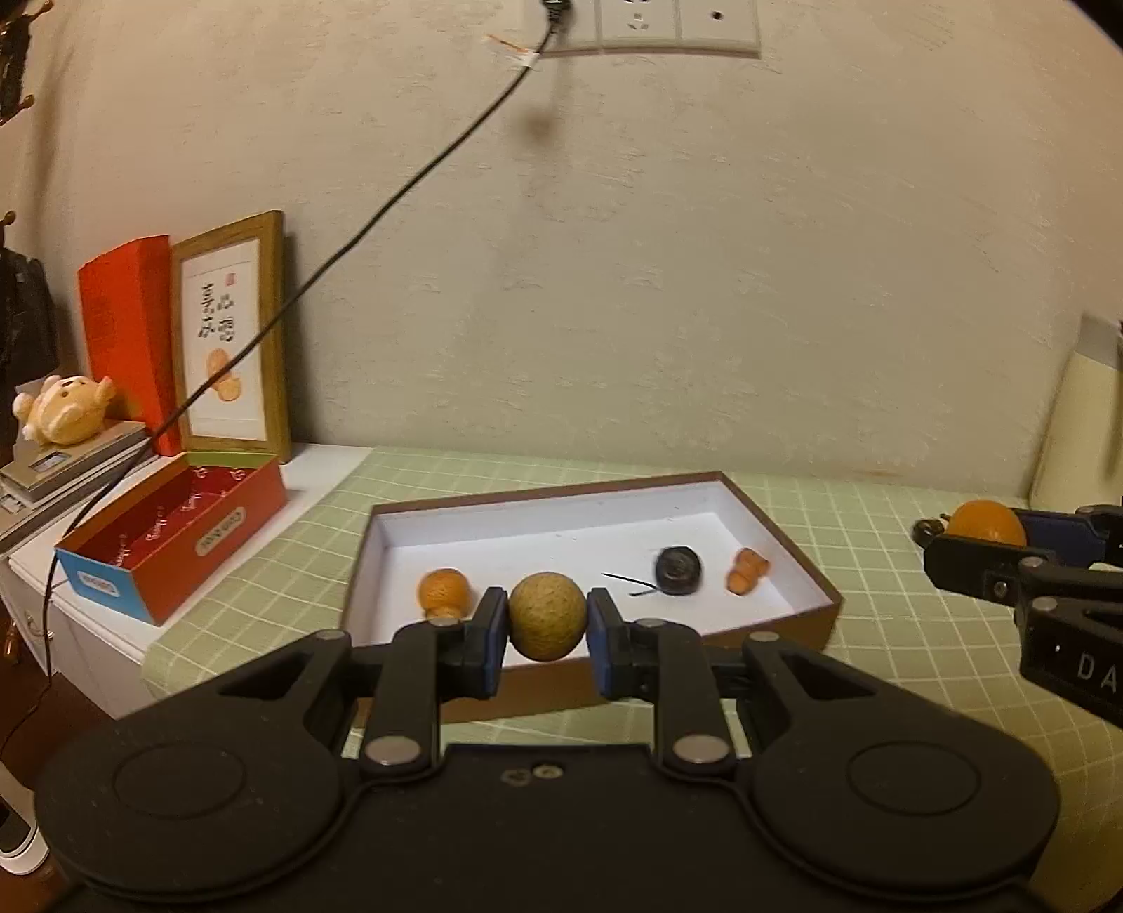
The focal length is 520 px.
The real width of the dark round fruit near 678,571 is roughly 1.5 in.
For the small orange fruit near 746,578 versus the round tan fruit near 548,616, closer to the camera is the round tan fruit.
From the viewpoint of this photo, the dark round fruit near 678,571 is 15.3 in away.
